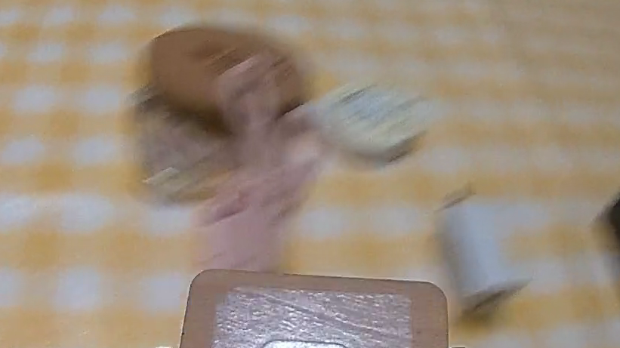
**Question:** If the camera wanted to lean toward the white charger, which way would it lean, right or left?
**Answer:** right

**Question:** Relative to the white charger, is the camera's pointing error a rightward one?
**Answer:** no

